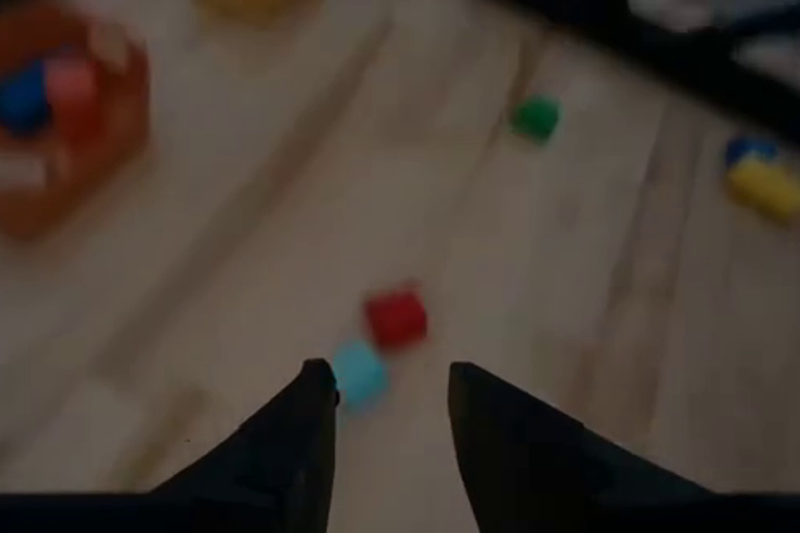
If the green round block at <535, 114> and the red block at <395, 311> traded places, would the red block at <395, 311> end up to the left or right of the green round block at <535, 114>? right
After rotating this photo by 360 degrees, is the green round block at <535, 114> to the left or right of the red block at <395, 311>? right
